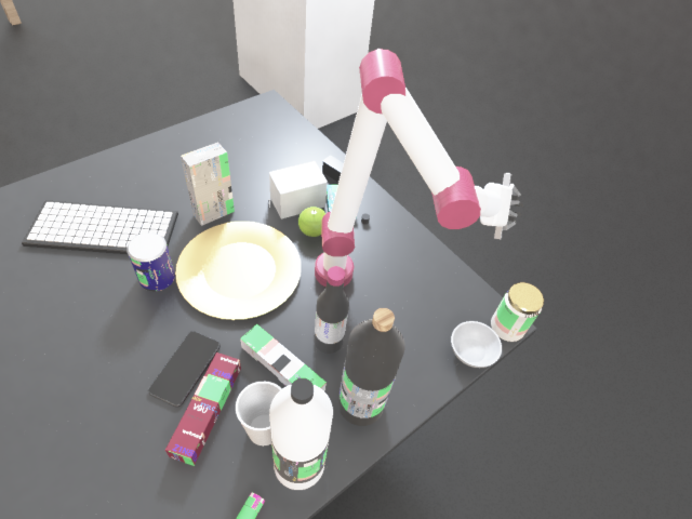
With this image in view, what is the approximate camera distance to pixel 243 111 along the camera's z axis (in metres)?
1.50

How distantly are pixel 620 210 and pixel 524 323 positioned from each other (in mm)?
1607

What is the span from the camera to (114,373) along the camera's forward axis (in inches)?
38.69

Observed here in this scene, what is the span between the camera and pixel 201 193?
3.768 ft

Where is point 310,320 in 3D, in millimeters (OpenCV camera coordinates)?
(-74, 127, 1088)

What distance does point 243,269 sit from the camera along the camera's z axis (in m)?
1.15

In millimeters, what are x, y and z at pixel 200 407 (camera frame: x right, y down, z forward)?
(-255, 259, 916)

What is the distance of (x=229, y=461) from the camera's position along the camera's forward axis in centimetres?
90.2

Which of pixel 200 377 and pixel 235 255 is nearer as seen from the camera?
pixel 200 377

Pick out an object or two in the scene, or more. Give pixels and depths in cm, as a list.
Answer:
- cup (256,410): 93.4 cm
- phone (184,369): 99.0 cm
- can (151,262): 102.3 cm
- bottle (300,433): 69.2 cm

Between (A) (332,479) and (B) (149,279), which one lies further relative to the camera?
(B) (149,279)

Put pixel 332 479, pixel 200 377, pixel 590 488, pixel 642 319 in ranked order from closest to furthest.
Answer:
pixel 332 479, pixel 200 377, pixel 590 488, pixel 642 319

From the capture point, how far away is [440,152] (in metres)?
0.77

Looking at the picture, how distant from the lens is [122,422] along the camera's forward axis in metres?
0.93

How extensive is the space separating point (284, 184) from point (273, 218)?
96mm

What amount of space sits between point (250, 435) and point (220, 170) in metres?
0.56

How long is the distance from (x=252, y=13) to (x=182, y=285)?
168.2cm

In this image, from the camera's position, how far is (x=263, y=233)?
1208 mm
